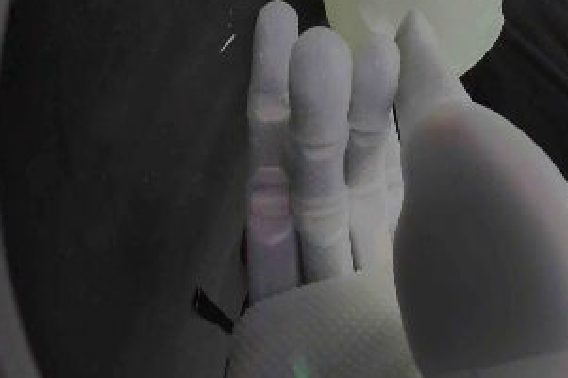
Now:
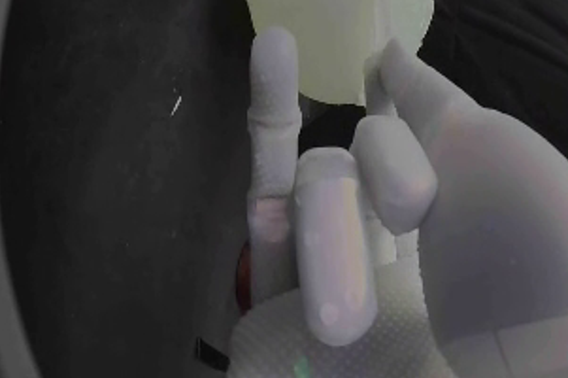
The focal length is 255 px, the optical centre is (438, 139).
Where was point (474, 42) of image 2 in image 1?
[502, 57]
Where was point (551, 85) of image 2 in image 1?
[567, 120]
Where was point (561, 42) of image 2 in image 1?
out of view
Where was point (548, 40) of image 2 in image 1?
out of view
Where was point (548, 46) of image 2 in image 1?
out of view
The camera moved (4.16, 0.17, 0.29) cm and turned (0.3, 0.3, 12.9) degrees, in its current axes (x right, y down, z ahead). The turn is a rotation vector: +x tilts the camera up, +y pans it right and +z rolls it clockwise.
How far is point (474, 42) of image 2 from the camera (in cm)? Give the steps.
Match in image 1: (502, 57)
Lens distortion: too large to triangulate
Depth by eye ~ 95.5 cm
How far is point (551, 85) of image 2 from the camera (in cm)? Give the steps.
Match in image 1: (567, 120)
Lens distortion: too large to triangulate
Depth by eye ~ 101.6 cm
